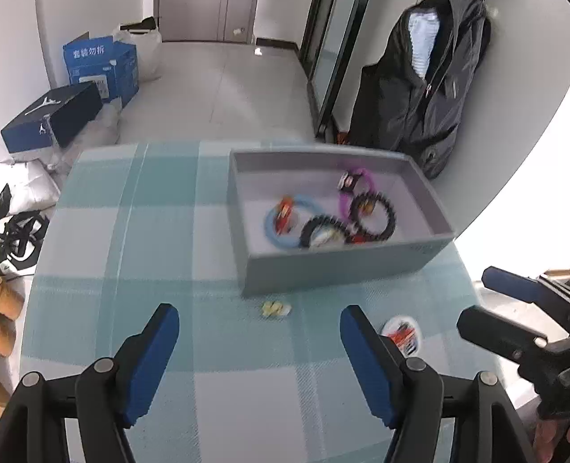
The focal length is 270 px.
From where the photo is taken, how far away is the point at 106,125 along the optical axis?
2.552ft

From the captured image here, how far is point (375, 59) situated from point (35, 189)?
1150 mm

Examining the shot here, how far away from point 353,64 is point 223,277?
962mm

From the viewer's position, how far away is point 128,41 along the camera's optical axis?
0.938 metres

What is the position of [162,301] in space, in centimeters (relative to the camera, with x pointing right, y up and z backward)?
(-9.0, -5.1, -18.3)

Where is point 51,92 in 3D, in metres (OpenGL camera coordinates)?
(-0.891, 0.568, -0.678)

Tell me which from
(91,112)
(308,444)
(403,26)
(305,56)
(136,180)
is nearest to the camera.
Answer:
(308,444)

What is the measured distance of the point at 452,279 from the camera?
0.838 feet

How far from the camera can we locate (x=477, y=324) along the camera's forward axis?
0.341 feet

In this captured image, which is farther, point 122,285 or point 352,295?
point 352,295

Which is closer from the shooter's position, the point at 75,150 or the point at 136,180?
the point at 136,180

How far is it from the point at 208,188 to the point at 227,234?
5.7cm

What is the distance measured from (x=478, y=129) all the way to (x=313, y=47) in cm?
157.3

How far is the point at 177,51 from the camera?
5.235 ft

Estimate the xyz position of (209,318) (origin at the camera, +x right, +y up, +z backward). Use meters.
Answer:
(-0.054, -0.063, -0.185)

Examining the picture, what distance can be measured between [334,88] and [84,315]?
102.2cm

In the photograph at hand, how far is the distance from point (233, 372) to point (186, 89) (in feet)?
4.684

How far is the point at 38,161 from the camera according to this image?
0.614 meters

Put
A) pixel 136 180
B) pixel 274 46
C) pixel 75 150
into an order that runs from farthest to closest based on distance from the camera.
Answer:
pixel 274 46 → pixel 75 150 → pixel 136 180

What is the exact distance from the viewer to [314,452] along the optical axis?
14.2cm

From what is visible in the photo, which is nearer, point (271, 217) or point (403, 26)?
point (271, 217)

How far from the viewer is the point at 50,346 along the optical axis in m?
0.134

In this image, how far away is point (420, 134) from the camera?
1.451 ft
